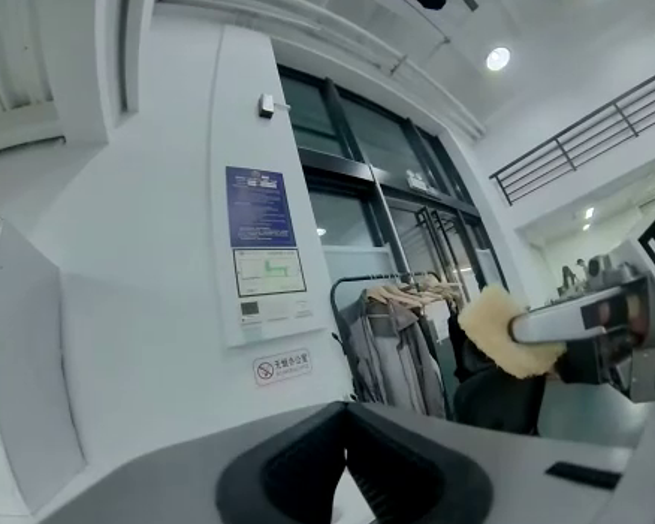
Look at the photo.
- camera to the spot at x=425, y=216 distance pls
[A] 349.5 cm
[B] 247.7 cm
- [B]
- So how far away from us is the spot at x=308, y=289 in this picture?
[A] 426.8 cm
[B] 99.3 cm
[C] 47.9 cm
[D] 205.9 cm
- [B]
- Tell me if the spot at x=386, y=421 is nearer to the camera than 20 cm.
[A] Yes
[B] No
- [A]
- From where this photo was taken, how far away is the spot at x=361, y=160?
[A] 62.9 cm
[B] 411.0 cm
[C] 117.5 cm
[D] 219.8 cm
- [D]
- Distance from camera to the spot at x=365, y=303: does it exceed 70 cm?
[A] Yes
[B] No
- [A]
